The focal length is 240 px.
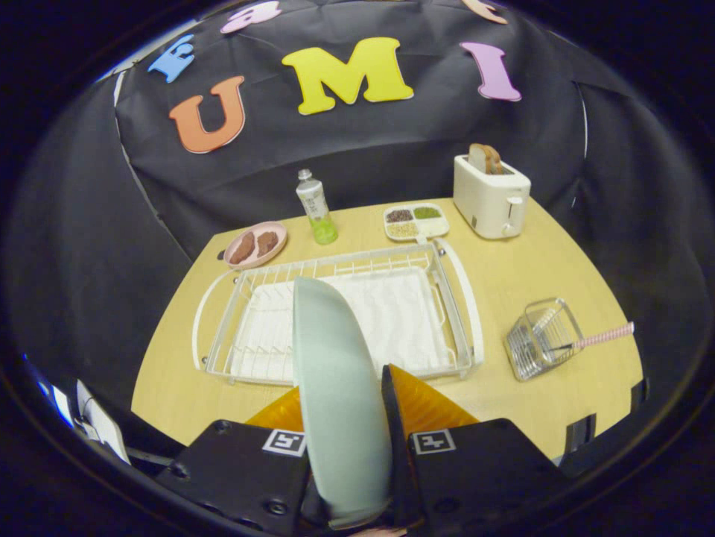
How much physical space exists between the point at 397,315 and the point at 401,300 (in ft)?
0.125

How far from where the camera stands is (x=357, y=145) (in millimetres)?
679

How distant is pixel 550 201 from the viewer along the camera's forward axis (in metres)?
0.742

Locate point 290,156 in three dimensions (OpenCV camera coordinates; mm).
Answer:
(-226, -430, 704)

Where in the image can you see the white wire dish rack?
(398, 313)

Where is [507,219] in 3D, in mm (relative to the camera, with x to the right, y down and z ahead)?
(353, -135, 477)

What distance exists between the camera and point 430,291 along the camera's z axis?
434 millimetres

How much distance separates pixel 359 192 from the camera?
2.640 ft

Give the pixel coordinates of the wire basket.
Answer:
(541, 347)

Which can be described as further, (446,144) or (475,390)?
(446,144)

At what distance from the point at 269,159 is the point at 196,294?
55.1 centimetres

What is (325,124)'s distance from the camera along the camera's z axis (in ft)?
2.042

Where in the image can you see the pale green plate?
(336,373)

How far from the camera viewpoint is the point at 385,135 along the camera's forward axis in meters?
0.647

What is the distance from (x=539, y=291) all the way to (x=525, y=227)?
314mm

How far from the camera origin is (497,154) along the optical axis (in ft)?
1.514

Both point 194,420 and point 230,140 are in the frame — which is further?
point 230,140

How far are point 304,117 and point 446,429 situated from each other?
0.844m

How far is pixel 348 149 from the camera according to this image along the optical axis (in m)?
0.689

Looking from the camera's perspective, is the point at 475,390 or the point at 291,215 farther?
the point at 291,215
